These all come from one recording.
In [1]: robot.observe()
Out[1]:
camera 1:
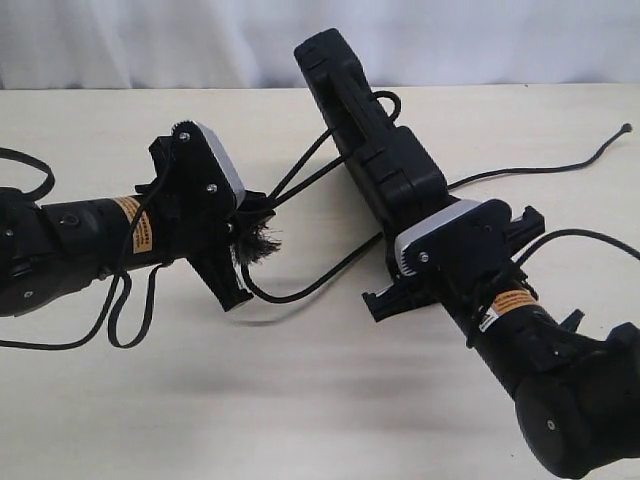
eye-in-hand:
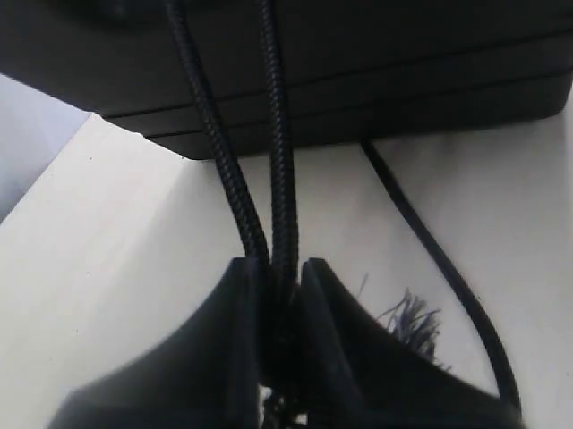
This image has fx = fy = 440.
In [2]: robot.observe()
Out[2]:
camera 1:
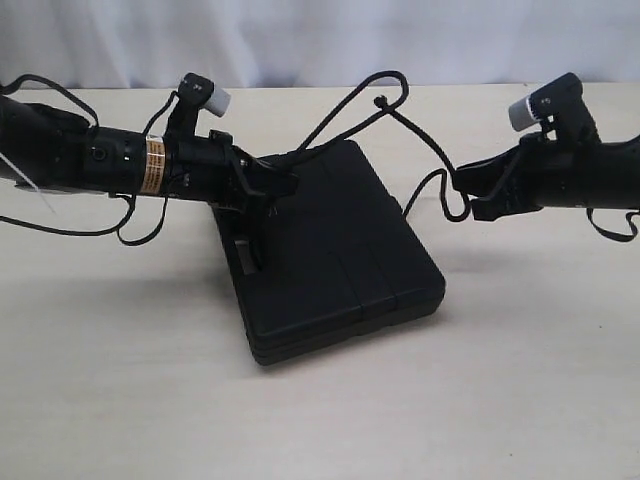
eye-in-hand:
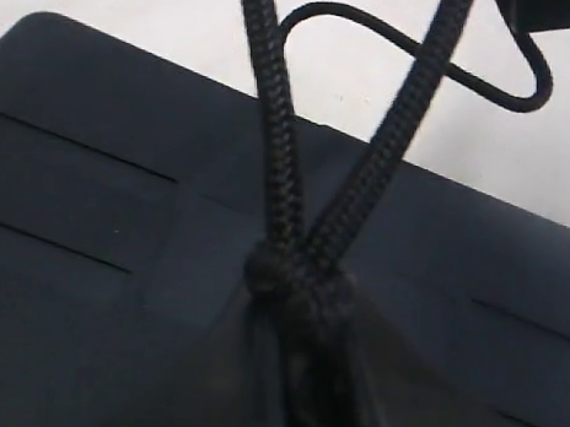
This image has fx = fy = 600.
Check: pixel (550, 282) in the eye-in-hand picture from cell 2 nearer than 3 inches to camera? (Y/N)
N
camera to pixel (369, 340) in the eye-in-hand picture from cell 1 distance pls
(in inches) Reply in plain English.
Relative to the camera, pixel (369, 340) in the eye-in-hand picture from cell 1 sits at a depth of 3.0 inches.
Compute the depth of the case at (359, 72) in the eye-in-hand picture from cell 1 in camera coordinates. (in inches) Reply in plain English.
Looking through the camera, the case at (359, 72) in the eye-in-hand picture from cell 1 is about 8.8 inches away.
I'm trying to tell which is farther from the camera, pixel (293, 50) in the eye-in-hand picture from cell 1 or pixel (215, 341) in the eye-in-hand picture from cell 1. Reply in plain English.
Of the two, pixel (293, 50) in the eye-in-hand picture from cell 1 and pixel (215, 341) in the eye-in-hand picture from cell 1, the farther is pixel (293, 50) in the eye-in-hand picture from cell 1.
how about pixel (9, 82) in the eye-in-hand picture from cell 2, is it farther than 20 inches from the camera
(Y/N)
N
